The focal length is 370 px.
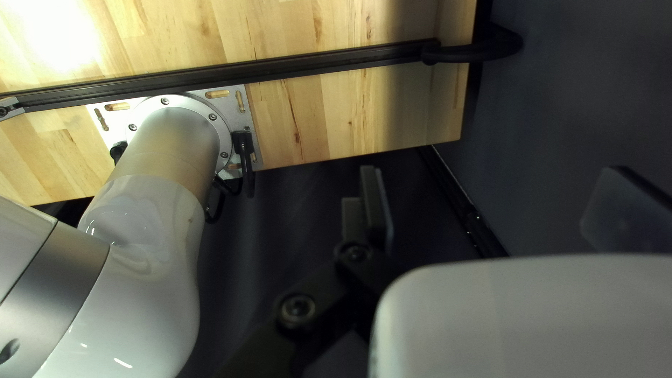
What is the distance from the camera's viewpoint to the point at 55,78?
0.419 meters

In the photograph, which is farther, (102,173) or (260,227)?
(260,227)

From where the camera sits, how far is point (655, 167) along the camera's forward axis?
0.330 m

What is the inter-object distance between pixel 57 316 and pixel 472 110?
578 mm

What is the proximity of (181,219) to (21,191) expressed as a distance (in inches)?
13.58

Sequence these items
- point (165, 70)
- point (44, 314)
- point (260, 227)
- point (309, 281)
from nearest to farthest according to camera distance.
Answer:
point (309, 281) < point (44, 314) < point (165, 70) < point (260, 227)

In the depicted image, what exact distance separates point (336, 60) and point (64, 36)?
0.295 meters

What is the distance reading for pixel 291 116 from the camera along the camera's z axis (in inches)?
18.89

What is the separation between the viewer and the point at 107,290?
0.232 metres

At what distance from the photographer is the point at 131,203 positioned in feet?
1.002

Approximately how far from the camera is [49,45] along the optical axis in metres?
0.399

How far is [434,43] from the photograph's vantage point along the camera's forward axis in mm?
435

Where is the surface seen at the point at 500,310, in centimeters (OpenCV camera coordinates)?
(3.1, 2.3, 6.8)

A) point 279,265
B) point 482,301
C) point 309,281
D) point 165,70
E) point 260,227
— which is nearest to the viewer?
point 482,301

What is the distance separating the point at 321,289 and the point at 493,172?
1.785ft

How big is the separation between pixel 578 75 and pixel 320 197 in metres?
0.474

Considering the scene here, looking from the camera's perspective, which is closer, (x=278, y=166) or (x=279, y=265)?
(x=278, y=166)

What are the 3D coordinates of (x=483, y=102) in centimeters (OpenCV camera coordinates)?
(22.8, -12.7, 56.5)

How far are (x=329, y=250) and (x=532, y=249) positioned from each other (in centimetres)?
31.5

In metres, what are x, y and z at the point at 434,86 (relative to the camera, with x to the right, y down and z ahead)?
(0.130, -0.128, 0.479)

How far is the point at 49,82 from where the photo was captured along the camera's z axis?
0.421m

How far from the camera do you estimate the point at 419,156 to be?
2.743 feet

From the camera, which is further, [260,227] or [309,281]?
[260,227]
